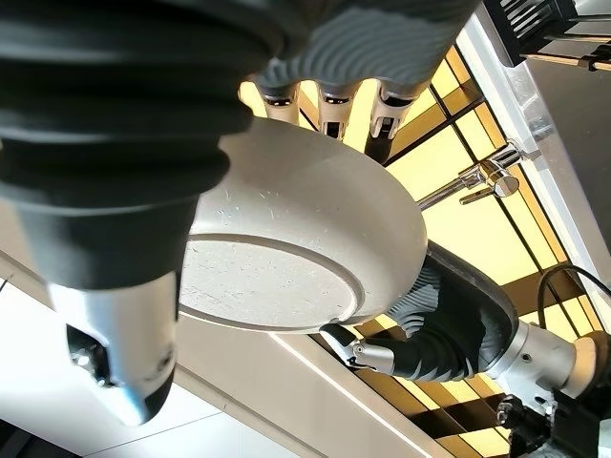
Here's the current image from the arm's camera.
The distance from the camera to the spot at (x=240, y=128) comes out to 6.4 cm.
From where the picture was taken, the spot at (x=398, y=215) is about 14.4 cm away.
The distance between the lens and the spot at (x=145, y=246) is 6.0 cm.
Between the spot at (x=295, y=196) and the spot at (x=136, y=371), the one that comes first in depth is the spot at (x=136, y=371).
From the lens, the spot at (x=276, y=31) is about 5.7 cm away.
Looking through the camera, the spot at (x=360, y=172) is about 13.0 cm away.
